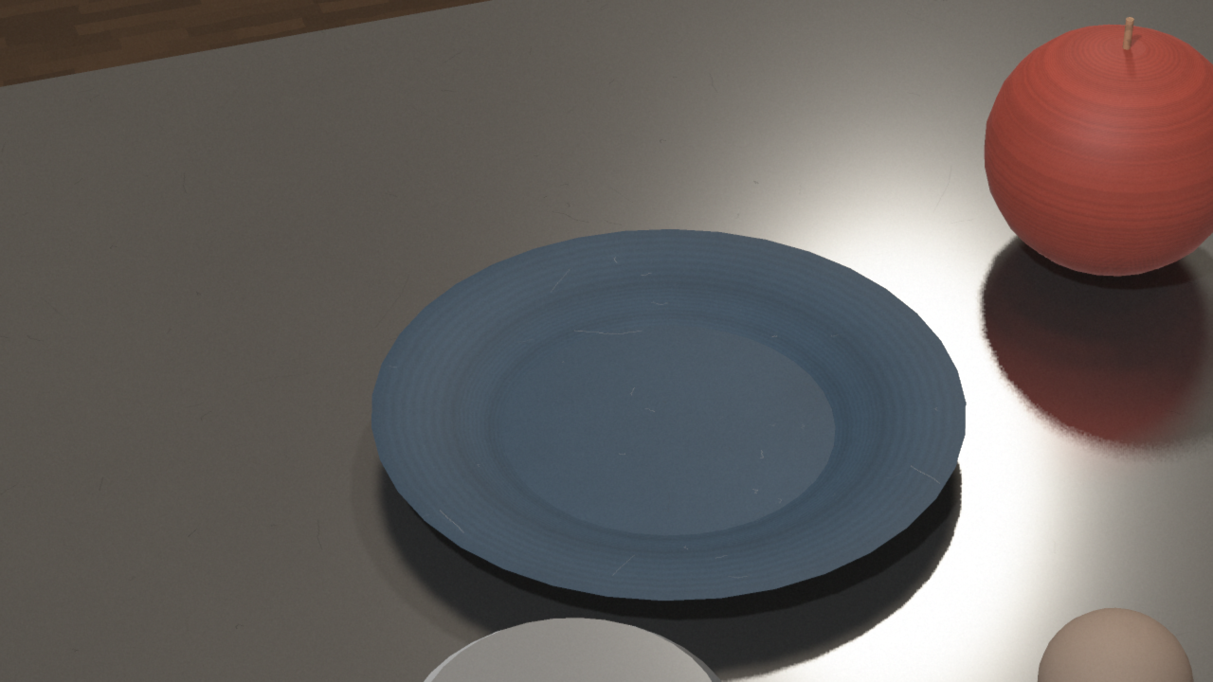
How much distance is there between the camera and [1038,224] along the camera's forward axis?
0.84 meters

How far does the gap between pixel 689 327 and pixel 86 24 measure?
1907mm

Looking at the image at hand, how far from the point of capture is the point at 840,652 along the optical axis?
0.73 meters

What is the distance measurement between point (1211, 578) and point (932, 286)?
155 mm

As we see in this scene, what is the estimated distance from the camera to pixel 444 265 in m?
0.88

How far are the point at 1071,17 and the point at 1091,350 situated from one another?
20.7 centimetres

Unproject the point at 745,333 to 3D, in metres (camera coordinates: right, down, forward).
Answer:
(0.044, -0.002, 0.837)

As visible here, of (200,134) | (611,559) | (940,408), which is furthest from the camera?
(200,134)

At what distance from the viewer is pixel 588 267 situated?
33.61 inches

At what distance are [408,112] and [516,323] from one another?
14.7cm

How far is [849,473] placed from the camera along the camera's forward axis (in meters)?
0.78

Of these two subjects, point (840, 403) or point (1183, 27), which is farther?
point (1183, 27)

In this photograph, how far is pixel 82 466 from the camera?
0.80 meters

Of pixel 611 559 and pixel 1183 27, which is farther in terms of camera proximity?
pixel 1183 27

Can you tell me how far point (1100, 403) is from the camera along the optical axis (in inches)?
32.10

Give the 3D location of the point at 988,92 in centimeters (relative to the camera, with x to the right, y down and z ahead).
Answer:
(13.7, -8.9, 95.8)

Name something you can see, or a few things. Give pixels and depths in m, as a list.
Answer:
- plate [668,414]: 0.807 m

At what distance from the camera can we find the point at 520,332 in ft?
2.73
